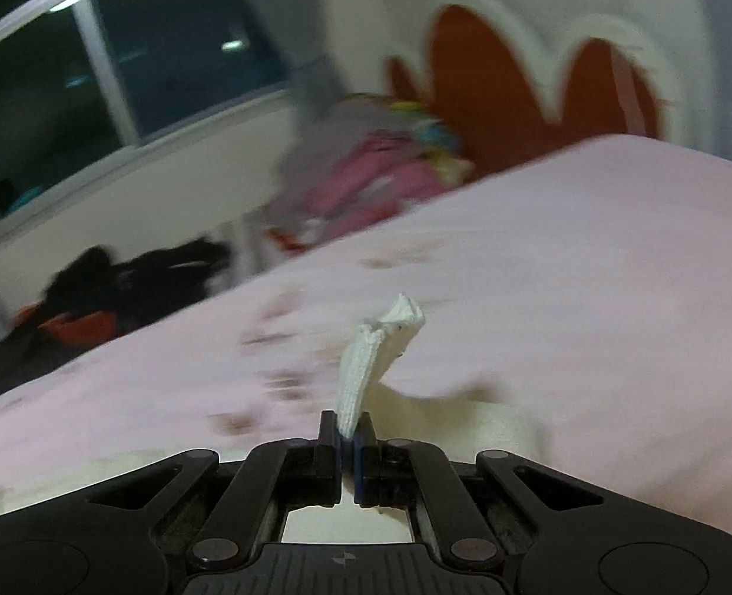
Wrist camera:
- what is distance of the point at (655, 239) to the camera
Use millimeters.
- 371 mm.
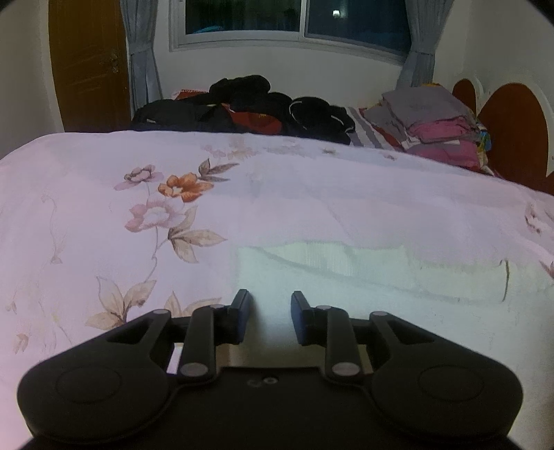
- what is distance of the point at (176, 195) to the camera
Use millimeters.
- 239 mm.
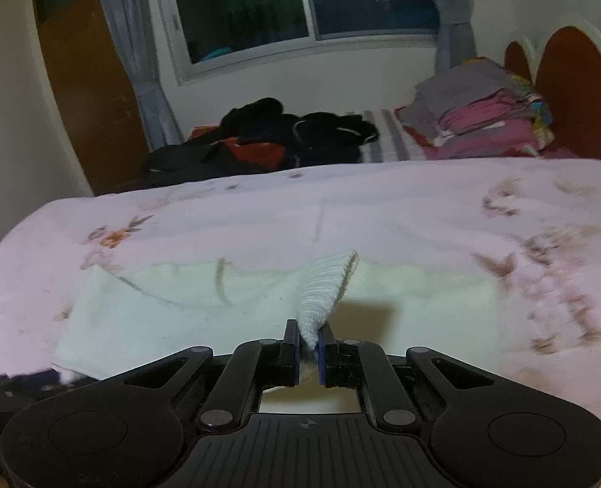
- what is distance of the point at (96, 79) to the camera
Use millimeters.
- 1629 mm.
